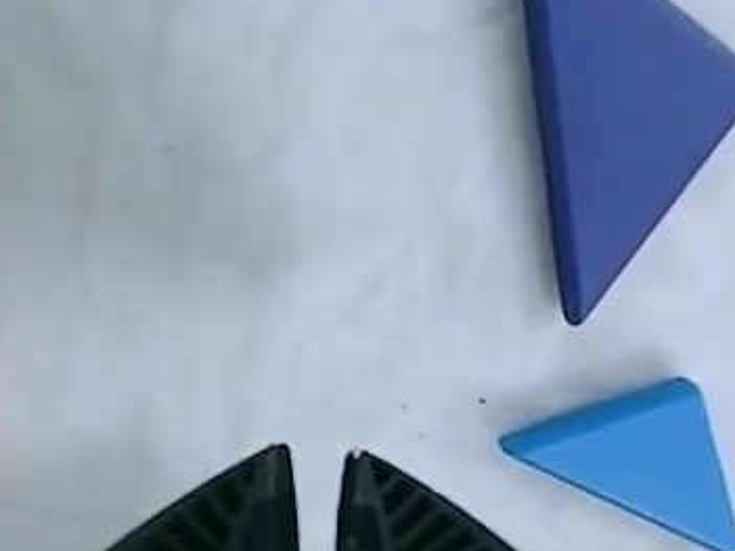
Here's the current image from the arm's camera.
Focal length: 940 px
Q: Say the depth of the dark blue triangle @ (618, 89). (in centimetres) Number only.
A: 15.1
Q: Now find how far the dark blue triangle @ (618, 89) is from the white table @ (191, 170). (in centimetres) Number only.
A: 6.9
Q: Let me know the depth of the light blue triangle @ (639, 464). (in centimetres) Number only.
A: 15.9
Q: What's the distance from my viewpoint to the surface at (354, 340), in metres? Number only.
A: 0.162
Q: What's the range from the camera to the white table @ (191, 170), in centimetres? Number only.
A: 15.8
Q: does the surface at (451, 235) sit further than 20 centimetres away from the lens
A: no
